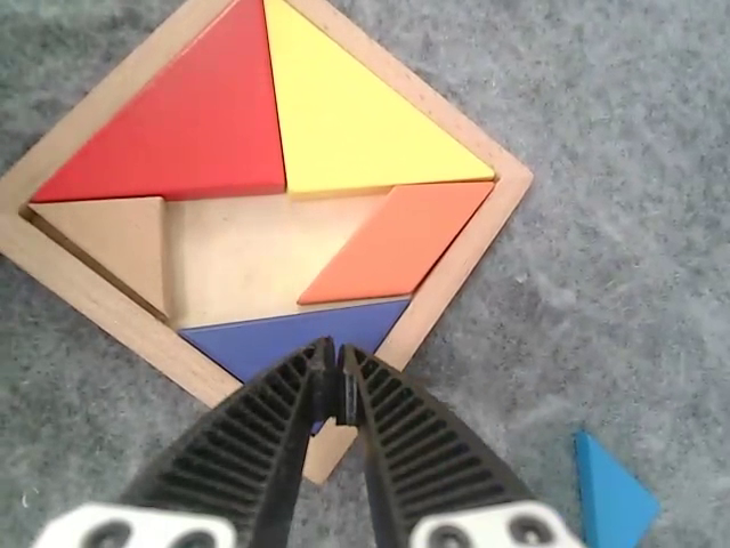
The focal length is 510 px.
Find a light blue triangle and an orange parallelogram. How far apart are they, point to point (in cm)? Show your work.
Light blue triangle: pixel (610, 497), depth: about 16.8 cm
Orange parallelogram: pixel (399, 240), depth: about 16.1 cm
Gap in the image plane: about 10.8 cm
Depth gap = 16.8 - 16.1 = 0.7 cm
Distance = sqrt(gap in the image plane^2 + depth gap^2) = sqrt(10.8^2 + 0.7^2) = 10.8 cm
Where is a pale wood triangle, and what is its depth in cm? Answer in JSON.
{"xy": [108, 234], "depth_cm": 14.3}
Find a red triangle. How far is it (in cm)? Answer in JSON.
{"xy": [188, 130], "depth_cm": 15.2}
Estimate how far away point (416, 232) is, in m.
0.163
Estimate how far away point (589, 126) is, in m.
0.196
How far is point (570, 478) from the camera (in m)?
0.172
